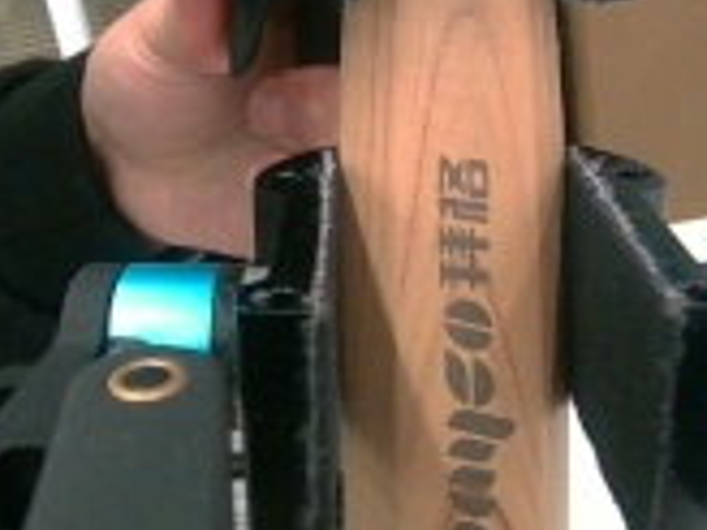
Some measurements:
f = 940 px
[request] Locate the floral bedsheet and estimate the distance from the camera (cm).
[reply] I can't find the floral bedsheet in this picture.
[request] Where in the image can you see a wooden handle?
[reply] <454, 243>
